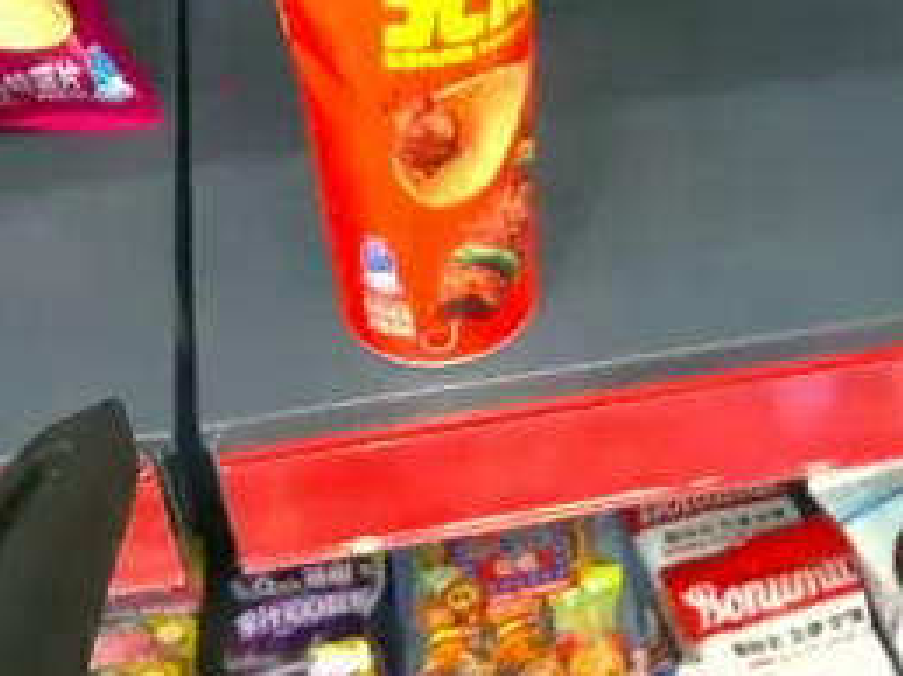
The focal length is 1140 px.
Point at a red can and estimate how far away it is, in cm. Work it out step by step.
Position in the image: (425, 92)
Opposite edges: (306, 108), (533, 108)
Apparent size = 533 − 306 = 227 px
Actual size ≈ 6.1 cm
Distance = focal length × actual size ÷ apparent size = 1140 × 6.1 ÷ 227 = 30.6 cm
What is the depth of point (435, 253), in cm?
32.8
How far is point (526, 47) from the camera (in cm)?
29.7
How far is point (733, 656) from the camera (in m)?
0.721
